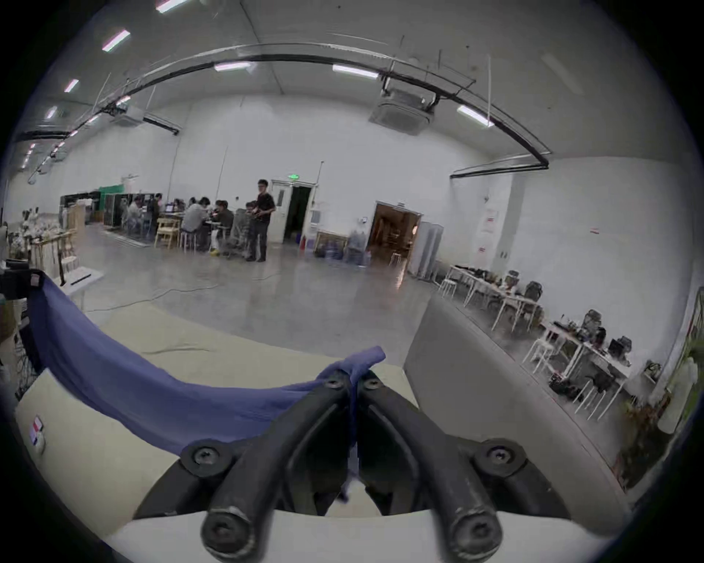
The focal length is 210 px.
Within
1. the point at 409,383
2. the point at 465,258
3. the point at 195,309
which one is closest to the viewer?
the point at 409,383

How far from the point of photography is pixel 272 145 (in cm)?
552.2

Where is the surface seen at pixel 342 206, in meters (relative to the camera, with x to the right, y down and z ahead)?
(-0.295, -2.415, 6.374)

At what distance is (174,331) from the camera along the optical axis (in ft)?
3.005

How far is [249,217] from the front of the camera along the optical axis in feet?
13.658

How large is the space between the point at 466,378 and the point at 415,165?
7.155 metres

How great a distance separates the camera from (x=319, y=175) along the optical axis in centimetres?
601.4

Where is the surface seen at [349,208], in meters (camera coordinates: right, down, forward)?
(-0.061, -2.342, 6.421)

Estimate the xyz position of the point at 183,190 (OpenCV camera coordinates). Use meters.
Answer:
(-6.140, -3.352, 5.490)

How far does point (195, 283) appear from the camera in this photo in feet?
8.332

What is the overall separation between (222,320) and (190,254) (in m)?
2.794

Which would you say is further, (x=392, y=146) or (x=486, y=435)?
(x=392, y=146)

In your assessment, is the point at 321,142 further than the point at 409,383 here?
Yes

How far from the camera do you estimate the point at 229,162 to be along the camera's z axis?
5.493 metres

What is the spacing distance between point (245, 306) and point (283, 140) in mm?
5866

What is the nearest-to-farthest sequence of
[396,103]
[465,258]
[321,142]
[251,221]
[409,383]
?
[409,383], [396,103], [251,221], [321,142], [465,258]

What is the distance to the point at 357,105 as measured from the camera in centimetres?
528.2

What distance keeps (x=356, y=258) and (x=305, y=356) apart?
5219mm

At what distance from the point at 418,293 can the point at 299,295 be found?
3019mm

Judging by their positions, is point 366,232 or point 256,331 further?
point 366,232

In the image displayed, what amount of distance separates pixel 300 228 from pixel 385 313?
16.153ft

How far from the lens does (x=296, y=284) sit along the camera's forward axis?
3641 millimetres

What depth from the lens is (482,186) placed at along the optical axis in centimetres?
644.2
